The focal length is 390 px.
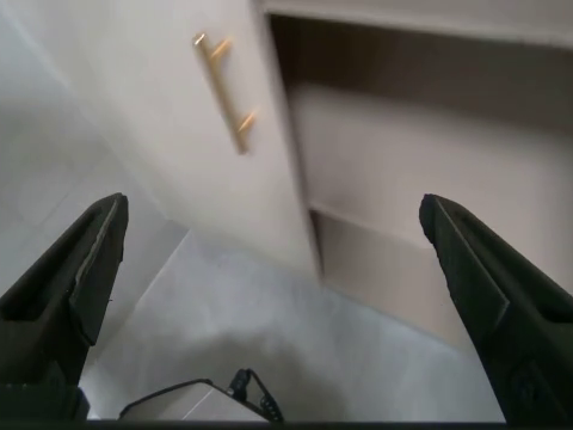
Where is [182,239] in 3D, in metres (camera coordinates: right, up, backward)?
(-0.286, -0.067, -1.038)

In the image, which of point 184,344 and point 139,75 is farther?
point 184,344

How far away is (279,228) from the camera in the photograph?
665mm

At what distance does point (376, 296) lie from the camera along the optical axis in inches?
30.71

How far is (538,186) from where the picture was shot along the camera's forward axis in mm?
509

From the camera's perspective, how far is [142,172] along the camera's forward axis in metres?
0.780

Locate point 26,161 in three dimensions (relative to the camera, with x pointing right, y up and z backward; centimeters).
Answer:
(-44.6, 9.2, -62.5)

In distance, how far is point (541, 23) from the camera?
9.32 inches

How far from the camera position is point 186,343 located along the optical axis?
919mm

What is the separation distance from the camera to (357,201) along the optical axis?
21.90 inches

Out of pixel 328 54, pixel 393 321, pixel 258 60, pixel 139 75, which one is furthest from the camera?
pixel 393 321

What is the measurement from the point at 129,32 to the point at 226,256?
2.230 feet

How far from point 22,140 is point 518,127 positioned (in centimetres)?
75.1

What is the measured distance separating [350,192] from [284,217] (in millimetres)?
112

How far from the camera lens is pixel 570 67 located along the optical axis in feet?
1.726

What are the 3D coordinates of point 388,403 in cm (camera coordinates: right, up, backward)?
(19.9, -37.1, -78.9)

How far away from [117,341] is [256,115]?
2.625 ft

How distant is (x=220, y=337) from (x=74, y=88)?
61.5 cm

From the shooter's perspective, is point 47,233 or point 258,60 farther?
point 47,233

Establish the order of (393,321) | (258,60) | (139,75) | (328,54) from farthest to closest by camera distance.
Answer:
1. (393,321)
2. (328,54)
3. (139,75)
4. (258,60)

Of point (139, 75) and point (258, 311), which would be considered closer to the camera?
point (139, 75)

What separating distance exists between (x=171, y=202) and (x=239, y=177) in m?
0.337

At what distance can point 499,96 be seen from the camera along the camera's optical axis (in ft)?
1.809
